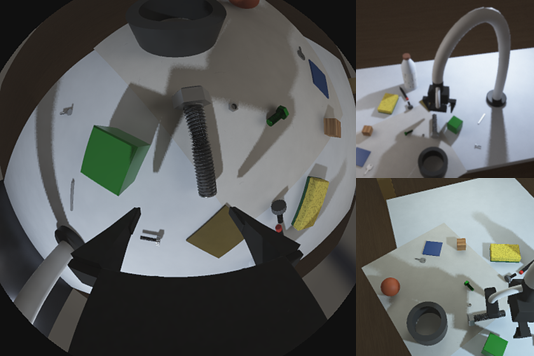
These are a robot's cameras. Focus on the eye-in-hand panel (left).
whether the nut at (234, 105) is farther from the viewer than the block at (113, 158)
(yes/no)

yes

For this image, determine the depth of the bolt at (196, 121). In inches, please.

4.1 inches

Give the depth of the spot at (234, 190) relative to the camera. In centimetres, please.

14.5 centimetres

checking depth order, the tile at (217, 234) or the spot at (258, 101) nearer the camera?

the spot at (258, 101)

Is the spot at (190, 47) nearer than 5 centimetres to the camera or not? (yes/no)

no

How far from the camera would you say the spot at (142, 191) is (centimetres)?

14.8 centimetres

